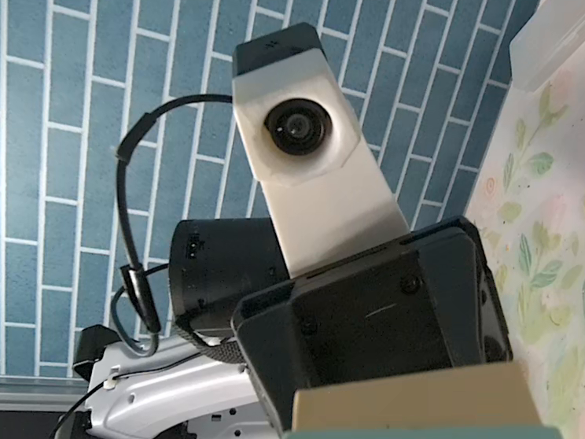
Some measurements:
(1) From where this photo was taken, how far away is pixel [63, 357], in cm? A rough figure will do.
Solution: About 83 centimetres.
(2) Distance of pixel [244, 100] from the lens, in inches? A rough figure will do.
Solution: Approximately 6 inches.
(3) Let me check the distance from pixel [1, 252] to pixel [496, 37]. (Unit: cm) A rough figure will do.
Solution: It comes to 69 centimetres.
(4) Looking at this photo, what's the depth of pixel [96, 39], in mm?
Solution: Roughly 662 millimetres from the viewpoint.
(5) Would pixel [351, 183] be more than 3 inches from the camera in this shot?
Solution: yes
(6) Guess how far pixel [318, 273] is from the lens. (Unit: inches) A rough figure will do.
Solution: Depth: 7 inches.
